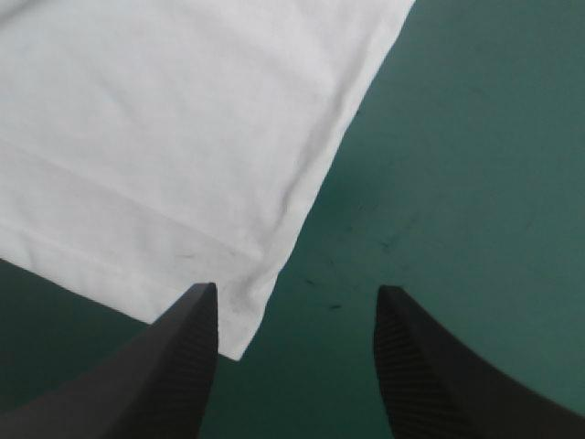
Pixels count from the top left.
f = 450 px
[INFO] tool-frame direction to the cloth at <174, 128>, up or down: Up.
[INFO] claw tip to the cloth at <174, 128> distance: 12.2 cm.
